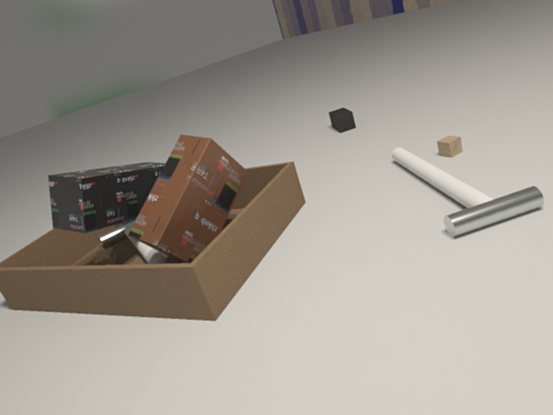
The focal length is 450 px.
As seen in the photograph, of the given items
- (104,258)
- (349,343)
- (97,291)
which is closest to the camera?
(349,343)

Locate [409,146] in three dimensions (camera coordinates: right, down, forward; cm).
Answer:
(25.2, -11.5, 85.4)

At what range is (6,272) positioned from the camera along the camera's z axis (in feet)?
2.184

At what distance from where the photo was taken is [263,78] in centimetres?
252.6

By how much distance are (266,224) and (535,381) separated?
38.4cm

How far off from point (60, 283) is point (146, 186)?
19.3 centimetres

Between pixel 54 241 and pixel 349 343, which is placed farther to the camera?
pixel 54 241

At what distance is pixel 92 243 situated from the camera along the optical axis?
848 mm

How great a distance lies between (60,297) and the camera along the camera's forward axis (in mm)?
638

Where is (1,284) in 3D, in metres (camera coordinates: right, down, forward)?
(-0.419, 0.117, 0.689)

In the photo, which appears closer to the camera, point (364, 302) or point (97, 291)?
point (364, 302)

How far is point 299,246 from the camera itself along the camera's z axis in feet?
2.049

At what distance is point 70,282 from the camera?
0.608 metres

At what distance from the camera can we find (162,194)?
1.990 feet

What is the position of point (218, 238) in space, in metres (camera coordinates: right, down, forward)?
(-0.070, 0.037, 0.543)

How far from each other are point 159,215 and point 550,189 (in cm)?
49.8

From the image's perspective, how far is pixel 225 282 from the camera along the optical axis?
545 mm

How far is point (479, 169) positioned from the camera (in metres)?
0.678

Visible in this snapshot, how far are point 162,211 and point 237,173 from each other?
0.127 m

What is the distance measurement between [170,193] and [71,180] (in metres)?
0.138

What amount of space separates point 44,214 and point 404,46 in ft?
5.399

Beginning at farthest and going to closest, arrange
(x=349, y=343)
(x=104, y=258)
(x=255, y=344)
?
(x=104, y=258) → (x=255, y=344) → (x=349, y=343)
